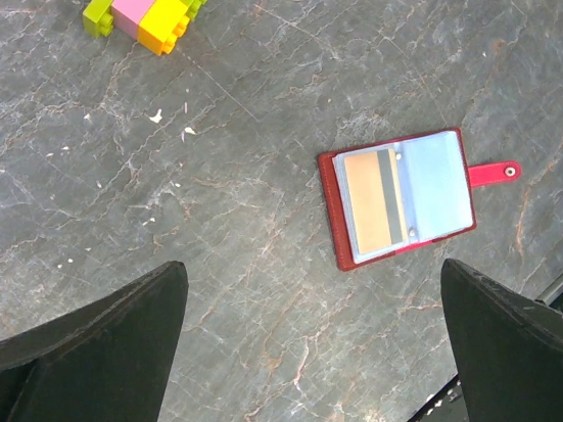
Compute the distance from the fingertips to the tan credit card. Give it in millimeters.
251 mm.

